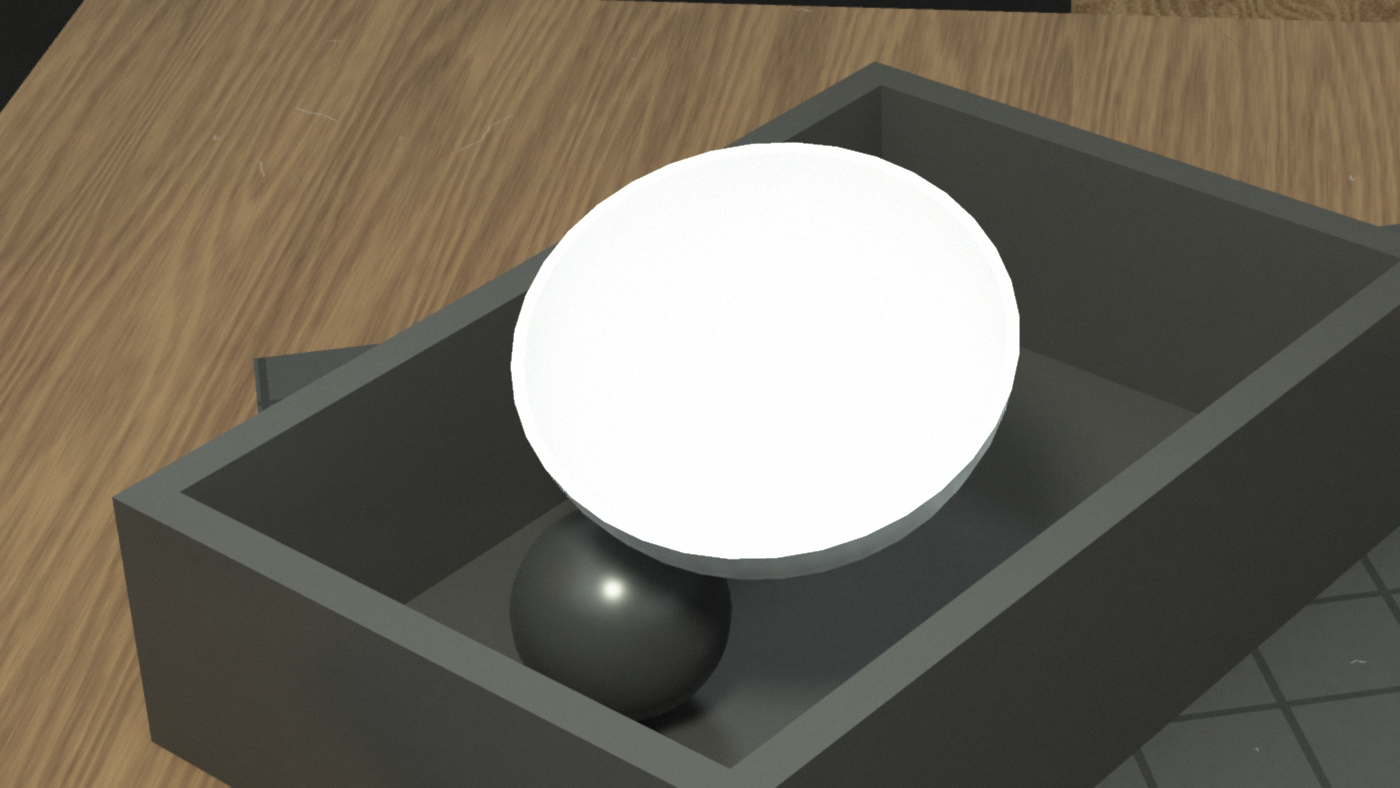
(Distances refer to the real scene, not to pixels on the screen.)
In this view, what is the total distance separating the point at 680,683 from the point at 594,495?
0.052 metres

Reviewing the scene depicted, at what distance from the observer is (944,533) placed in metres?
0.893

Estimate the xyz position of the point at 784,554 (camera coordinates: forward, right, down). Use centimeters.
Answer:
(75.3, 2.0, 3.7)

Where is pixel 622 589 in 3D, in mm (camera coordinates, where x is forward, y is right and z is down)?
(793, -19, 48)

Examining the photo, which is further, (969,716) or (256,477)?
(256,477)

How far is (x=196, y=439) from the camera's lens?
95.7 cm

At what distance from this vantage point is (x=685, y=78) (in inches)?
45.23

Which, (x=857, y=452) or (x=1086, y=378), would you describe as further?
(x=1086, y=378)

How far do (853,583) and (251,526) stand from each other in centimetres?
16.5

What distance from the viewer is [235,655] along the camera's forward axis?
0.786m

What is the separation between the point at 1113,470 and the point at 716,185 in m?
0.161

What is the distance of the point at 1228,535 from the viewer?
2.669ft

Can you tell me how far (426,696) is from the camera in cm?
73.8

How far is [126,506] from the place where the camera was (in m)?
0.791

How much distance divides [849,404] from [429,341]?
0.371ft

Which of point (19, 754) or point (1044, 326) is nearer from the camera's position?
point (19, 754)

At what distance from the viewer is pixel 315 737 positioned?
0.778 meters
